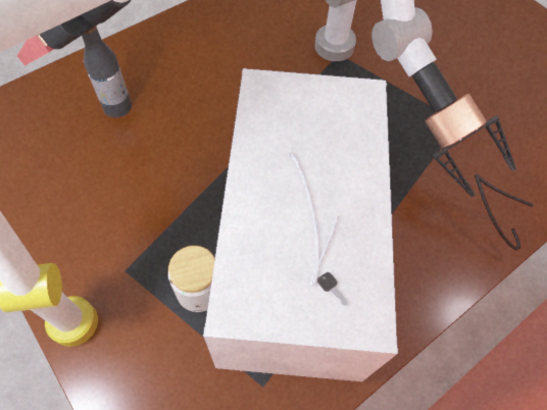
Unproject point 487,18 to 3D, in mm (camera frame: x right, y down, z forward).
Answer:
(526, -458, 1203)

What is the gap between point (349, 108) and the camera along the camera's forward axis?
30.42 inches

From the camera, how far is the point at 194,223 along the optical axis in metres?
0.913

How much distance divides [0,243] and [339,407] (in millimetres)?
542

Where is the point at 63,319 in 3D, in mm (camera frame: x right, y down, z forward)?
(-313, 171, 733)

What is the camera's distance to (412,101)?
1070 mm

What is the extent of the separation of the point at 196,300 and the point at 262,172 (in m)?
0.231

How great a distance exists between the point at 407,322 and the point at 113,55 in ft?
2.352

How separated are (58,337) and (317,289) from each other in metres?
0.432

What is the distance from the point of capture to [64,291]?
845mm

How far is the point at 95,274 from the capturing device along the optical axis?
861 millimetres

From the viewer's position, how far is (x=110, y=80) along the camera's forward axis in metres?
0.929

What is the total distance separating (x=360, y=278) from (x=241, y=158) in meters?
0.244

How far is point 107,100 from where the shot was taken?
97.4cm

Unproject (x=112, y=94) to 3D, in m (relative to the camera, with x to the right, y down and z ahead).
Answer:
(-0.317, -0.218, 0.961)

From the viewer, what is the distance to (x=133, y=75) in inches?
42.42

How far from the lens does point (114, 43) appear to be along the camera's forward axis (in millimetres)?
1122
